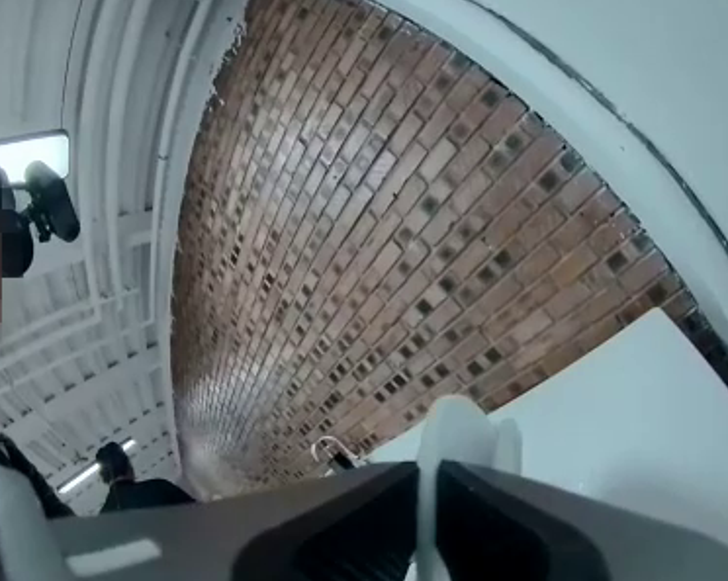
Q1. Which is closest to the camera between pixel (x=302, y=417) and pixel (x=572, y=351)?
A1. pixel (x=572, y=351)

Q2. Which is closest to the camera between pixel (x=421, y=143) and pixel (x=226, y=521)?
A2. pixel (x=226, y=521)

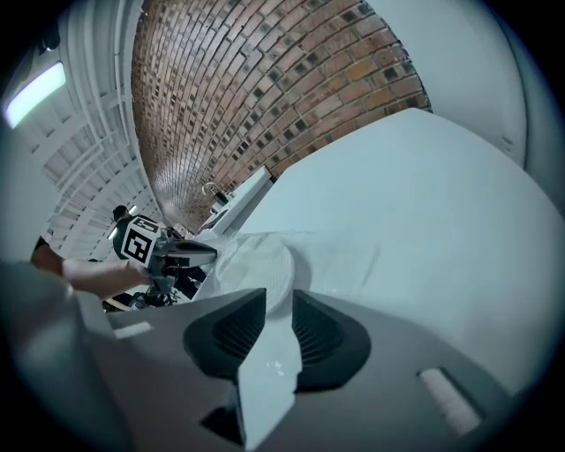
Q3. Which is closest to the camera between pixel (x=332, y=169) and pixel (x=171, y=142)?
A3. pixel (x=332, y=169)

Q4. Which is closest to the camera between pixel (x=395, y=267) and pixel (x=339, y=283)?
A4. pixel (x=395, y=267)

